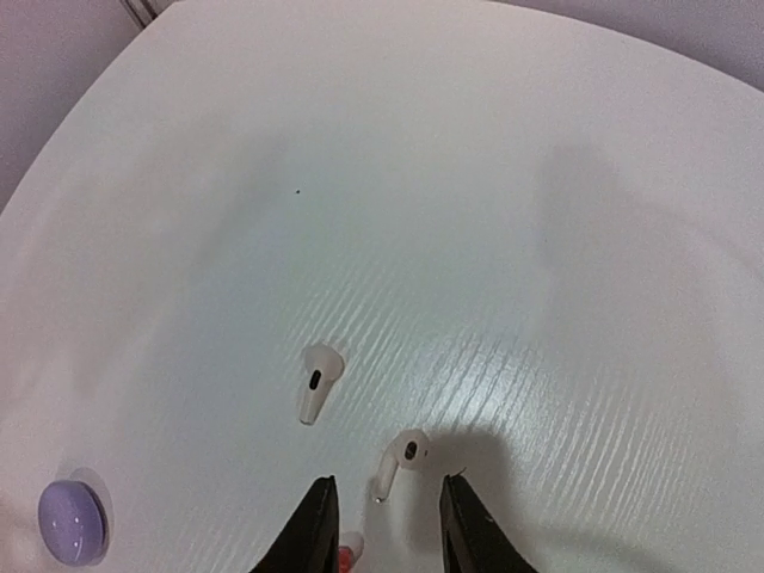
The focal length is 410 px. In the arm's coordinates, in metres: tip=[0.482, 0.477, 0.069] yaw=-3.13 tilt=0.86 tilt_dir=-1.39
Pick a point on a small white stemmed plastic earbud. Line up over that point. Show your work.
Small white stemmed plastic earbud: pixel (407, 453)
Going straight down, the gripper lands at: (417, 479)
Gap right in the image: about -0.003 m
Gap up in the image: about 0.010 m
Image right, in the arm's axes = (cos(yaw), sin(yaw)) = (cos(-3.13), sin(-3.13)) = (-1.000, -0.012)
Image up, in the arm's axes = (-sin(yaw), cos(yaw)) = (0.012, -1.000)
Move = gap right * image right + gap up * image up = -0.003 * (-1.000, -0.012) + 0.010 * (0.012, -1.000) = (0.003, -0.010) m
Target = tip + move = (0.482, 0.477) + (0.003, -0.010) = (0.485, 0.467) m
Length of the move = sqrt(0.003^2 + (-0.010)^2) = 0.010 m
Lined up before moving (within 0.02 m)? 0.010 < 0.02, so yes
